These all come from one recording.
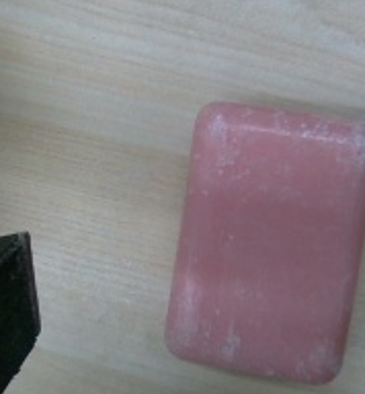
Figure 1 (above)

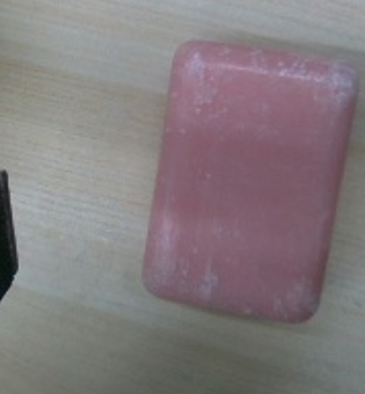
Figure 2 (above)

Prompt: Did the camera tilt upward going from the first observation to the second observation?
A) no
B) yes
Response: A) no

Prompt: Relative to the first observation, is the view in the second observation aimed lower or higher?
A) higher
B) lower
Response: B) lower

